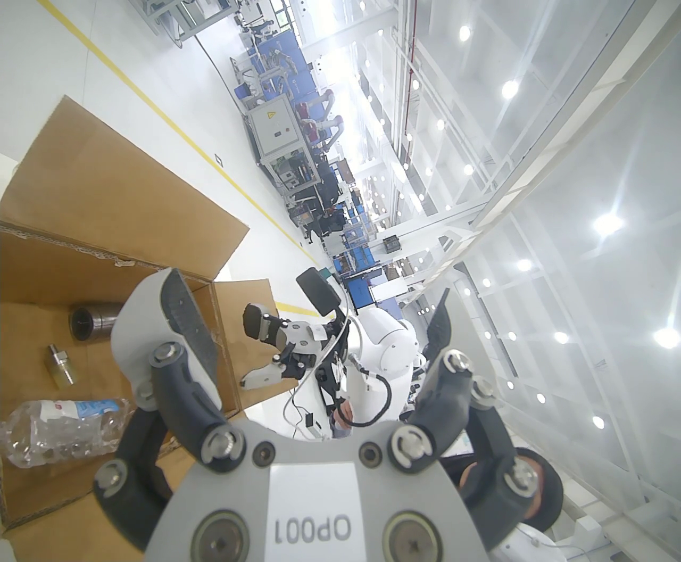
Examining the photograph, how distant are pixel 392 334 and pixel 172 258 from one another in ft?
1.123

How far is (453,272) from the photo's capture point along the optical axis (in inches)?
340.17

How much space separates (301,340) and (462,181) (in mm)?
7955

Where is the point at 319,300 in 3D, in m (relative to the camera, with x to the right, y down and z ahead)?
(-0.005, 0.031, 0.333)

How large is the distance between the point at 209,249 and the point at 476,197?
7.588 m

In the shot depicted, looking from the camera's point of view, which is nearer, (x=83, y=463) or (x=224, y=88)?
(x=83, y=463)

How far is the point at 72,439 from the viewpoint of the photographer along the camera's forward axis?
0.885 ft

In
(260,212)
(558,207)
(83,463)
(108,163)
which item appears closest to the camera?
(108,163)

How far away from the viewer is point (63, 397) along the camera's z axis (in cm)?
31.0

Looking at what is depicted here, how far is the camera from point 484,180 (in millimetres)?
6146

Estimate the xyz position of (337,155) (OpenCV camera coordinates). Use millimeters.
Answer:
(385, -3417, 7149)

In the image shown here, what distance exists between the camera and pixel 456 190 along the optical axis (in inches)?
279.47

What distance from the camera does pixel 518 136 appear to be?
15.555 ft

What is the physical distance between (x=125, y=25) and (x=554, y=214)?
22.999 ft

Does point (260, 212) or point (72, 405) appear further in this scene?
point (260, 212)

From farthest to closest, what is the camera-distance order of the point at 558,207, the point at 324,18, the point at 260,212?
the point at 324,18
the point at 558,207
the point at 260,212

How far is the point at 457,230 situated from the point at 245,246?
639.9 centimetres

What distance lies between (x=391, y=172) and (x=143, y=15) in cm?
693.7

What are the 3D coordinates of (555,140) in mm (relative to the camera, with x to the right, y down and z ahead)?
(3626, -2116, 3703)

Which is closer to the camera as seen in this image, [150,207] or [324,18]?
[150,207]

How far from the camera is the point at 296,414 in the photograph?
7.407 ft

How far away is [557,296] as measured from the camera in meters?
5.605

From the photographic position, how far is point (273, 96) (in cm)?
482.2
